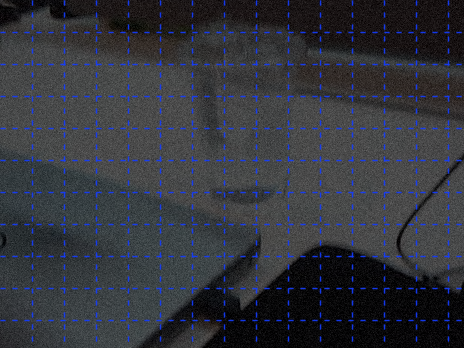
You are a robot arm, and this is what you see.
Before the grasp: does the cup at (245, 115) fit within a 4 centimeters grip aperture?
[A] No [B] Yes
A
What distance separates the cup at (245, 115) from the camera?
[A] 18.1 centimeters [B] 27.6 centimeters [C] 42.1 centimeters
C
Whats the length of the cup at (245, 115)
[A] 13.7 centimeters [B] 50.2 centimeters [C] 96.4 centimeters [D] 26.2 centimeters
A
